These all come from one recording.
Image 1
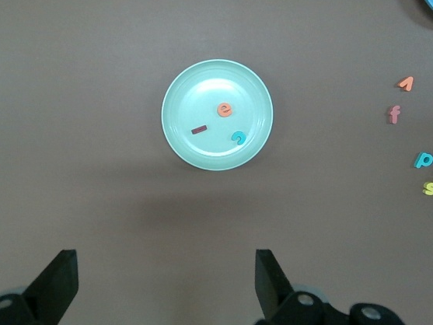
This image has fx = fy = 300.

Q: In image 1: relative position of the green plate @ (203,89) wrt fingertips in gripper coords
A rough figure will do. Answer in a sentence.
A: Relative to the gripper's fingertips, the green plate @ (203,89) is positioned 0.04 meters to the right, 0.12 meters up and 0.39 meters forward.
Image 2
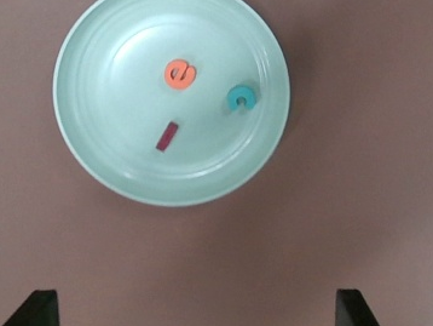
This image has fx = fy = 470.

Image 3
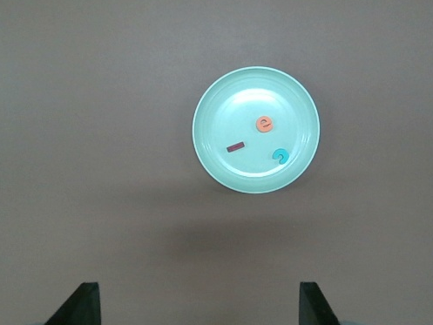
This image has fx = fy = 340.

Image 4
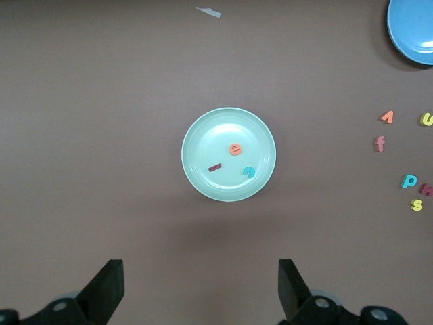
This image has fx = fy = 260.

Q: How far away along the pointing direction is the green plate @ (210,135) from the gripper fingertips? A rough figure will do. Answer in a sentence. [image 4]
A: The along-axis distance from the fingertips to the green plate @ (210,135) works out to 0.41 meters.
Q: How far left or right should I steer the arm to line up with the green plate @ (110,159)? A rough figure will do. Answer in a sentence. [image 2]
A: The side-to-side move that centers the gripper on the green plate @ (110,159) is 0.10 meters to the left.
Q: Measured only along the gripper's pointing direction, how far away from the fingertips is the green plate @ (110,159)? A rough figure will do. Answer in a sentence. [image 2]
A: The green plate @ (110,159) lies ahead of the gripper tips, along the gripper axis, by 0.25 meters.
